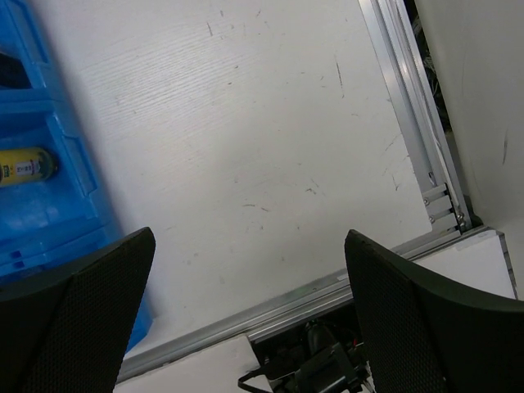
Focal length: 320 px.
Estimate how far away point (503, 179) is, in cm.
42.2
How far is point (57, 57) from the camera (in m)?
0.391
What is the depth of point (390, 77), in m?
0.426
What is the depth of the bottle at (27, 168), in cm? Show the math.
Physical size ≈ 3.9 cm
Endpoints: (25, 148), (29, 182)
Size in pixels = √((29 - 25)² + (182 - 148)²) = 34 px
Distance from the camera = focal length × physical size / size in pixels = 320 × 3.9 / 34 = 36.7 cm
